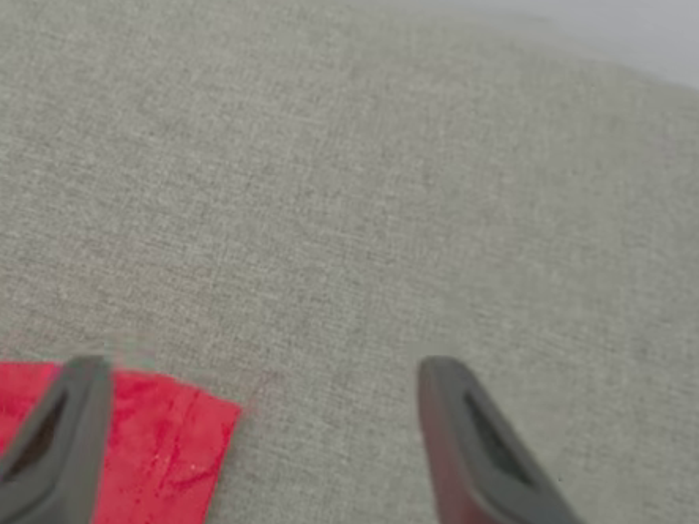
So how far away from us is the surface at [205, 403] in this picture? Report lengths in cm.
Close to 20.4 cm.
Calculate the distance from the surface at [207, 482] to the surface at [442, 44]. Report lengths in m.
I get 0.217 m.
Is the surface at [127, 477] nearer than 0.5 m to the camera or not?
Yes.
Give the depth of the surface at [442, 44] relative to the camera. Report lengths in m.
The camera is 0.335 m from the surface at [442, 44].
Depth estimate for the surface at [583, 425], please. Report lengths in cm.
Estimated at 24.1 cm.
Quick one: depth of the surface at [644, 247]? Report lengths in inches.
The surface at [644, 247] sits about 11.5 in away.
